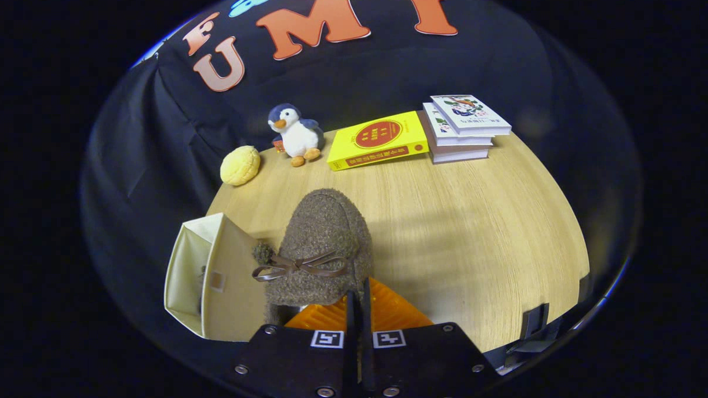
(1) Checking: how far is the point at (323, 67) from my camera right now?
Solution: 53.9 centimeters, roughly.
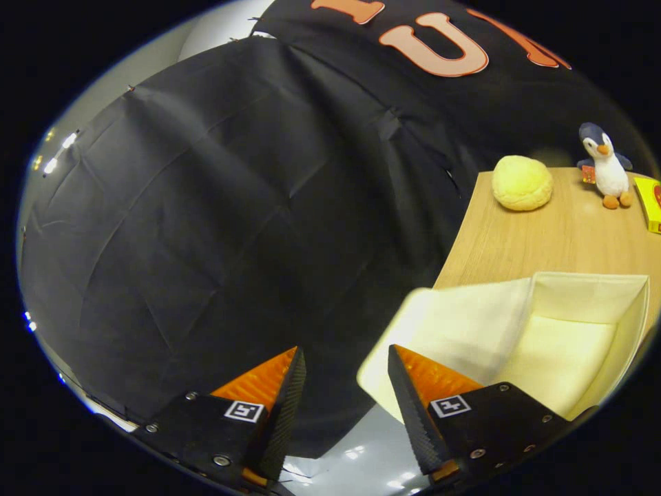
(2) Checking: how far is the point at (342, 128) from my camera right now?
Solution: 77.5 centimeters, roughly.
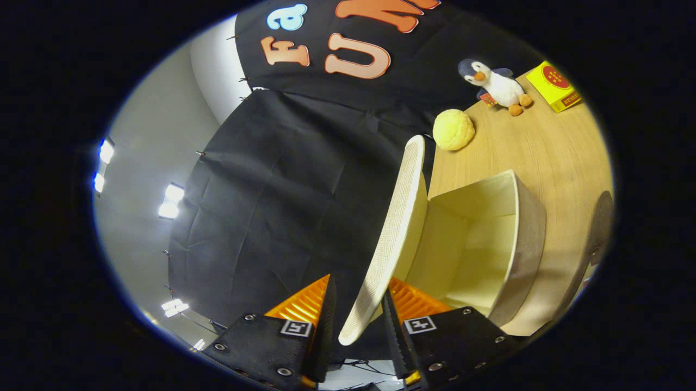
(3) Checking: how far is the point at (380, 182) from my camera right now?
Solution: 101.9 centimeters, roughly.
